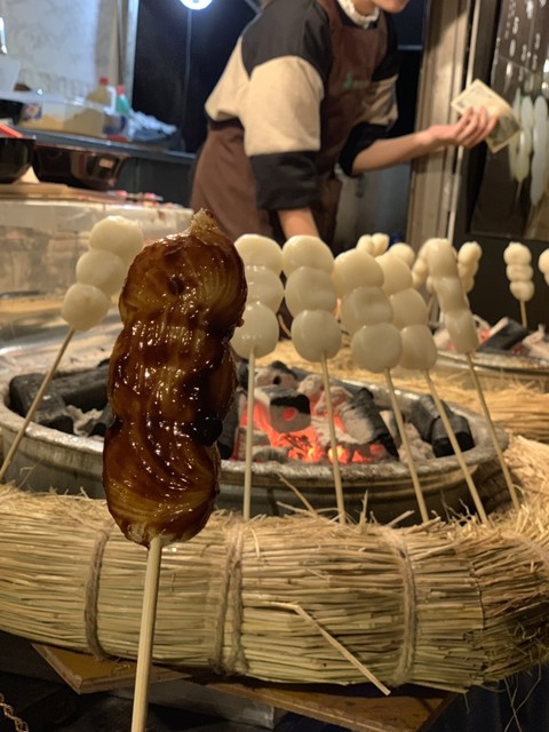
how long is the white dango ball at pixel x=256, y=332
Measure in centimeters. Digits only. 4.4
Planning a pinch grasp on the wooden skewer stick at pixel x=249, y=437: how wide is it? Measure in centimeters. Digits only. 0.3
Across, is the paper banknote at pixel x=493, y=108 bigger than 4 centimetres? yes
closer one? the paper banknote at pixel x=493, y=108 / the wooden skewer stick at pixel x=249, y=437 wooden skewer stick
